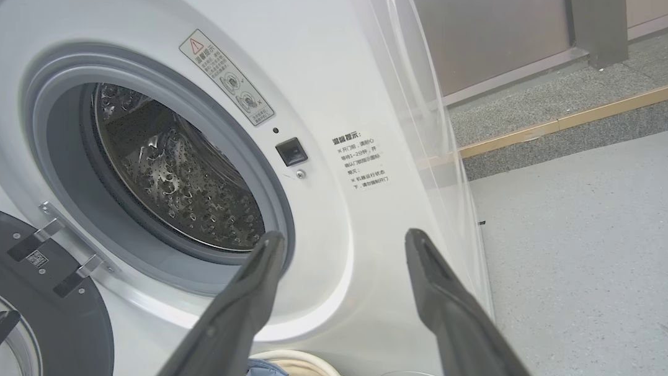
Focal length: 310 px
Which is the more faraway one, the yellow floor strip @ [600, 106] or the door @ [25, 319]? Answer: The yellow floor strip
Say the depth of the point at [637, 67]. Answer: Roughly 0.778 m
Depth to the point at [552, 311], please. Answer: Roughly 0.510 m
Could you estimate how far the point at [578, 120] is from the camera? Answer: Roughly 0.757 m
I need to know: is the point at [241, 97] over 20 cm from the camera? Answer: Yep
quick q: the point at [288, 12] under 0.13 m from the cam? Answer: Nope
